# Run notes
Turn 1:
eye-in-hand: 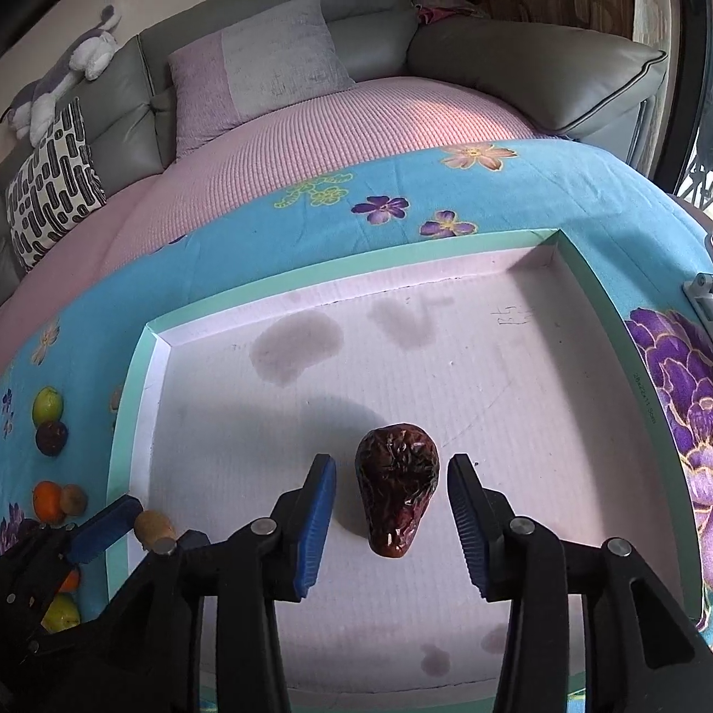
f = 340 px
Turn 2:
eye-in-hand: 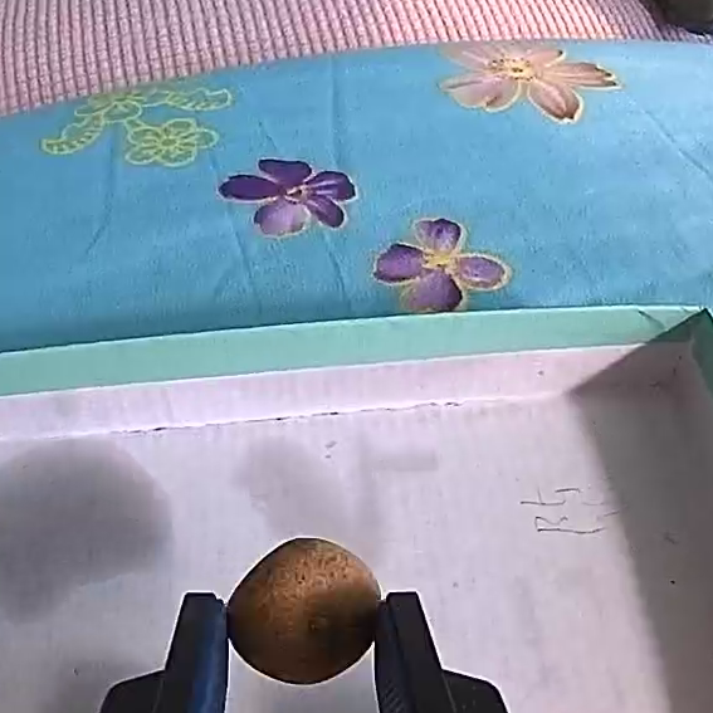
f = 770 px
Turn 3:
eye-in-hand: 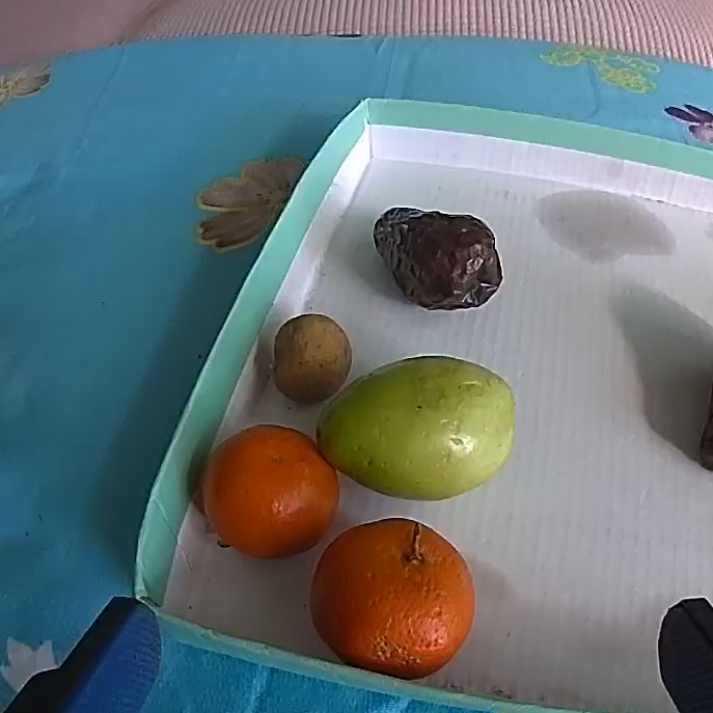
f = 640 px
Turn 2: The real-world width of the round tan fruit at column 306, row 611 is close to 25 mm.
